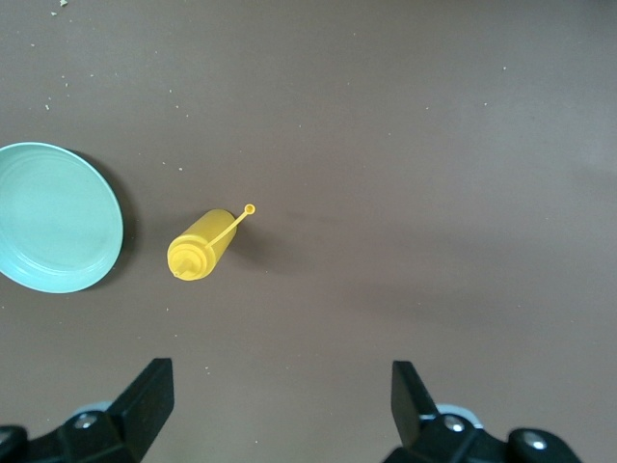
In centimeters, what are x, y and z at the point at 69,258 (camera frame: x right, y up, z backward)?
(-33.3, -3.4, -51.1)

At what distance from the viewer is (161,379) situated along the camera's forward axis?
13.8 cm

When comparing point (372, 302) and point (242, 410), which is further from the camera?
point (242, 410)

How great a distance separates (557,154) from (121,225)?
1.869 ft

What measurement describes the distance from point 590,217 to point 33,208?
747mm

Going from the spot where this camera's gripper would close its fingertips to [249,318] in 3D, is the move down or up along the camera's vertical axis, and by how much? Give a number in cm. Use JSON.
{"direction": "down", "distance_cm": 6.3}

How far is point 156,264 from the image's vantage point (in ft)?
1.70

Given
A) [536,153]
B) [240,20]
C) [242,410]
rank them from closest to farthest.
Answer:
[240,20] < [536,153] < [242,410]

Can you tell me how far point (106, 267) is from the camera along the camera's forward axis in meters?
0.49

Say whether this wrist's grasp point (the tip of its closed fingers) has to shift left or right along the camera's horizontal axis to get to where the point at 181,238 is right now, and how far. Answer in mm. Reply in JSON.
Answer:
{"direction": "left", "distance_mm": 117}

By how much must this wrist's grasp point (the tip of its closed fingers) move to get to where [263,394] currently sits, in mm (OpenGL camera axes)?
(-62, -188, -406)

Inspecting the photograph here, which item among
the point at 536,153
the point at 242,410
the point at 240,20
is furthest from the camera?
the point at 242,410

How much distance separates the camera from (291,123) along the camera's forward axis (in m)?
0.47

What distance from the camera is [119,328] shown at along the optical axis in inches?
21.37

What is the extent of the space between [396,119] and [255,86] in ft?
0.59

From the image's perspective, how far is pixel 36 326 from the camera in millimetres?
543

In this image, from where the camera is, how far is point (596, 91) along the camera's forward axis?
1.500ft

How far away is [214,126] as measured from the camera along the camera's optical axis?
470 mm

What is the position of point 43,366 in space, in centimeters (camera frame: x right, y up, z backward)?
(-40.5, -20.1, -55.9)

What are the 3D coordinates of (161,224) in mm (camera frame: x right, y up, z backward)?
(-202, 12, -503)

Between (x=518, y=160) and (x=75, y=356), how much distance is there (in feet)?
2.25

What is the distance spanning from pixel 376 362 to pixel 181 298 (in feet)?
0.98

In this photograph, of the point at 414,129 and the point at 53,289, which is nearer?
the point at 414,129

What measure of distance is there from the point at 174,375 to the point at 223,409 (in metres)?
0.09

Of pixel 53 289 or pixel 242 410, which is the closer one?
pixel 53 289

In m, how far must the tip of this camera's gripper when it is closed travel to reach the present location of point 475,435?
0.09

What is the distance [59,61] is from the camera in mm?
451
